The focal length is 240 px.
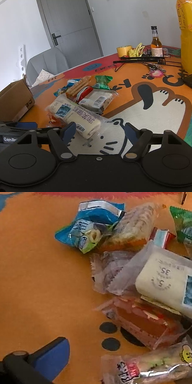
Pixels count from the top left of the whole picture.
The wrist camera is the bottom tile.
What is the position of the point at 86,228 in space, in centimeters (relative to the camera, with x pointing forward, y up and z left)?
(23.6, 5.8, 1.1)

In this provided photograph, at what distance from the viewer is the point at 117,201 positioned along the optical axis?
0.35 metres

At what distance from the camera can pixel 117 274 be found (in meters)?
0.18

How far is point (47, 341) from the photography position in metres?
0.17

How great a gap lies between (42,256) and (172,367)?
0.553 ft

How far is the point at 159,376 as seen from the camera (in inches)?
5.37

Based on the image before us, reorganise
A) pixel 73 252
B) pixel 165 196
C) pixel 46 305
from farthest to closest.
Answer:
1. pixel 165 196
2. pixel 73 252
3. pixel 46 305

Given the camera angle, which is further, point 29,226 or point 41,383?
point 29,226

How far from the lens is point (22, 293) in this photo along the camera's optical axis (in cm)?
20.9

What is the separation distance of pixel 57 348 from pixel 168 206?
1.014 ft

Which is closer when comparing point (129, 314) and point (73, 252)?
point (129, 314)

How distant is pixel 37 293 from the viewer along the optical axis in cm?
20.8

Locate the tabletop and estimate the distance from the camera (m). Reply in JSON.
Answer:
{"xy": [18, 272], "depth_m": 0.228}

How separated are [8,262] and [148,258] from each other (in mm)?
143

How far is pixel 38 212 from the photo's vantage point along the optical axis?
321 mm

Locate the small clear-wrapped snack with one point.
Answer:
(150, 370)

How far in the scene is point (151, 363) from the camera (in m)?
0.14

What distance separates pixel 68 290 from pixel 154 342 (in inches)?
3.56

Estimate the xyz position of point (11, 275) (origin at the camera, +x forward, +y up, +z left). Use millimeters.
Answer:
(225, 11, 83)
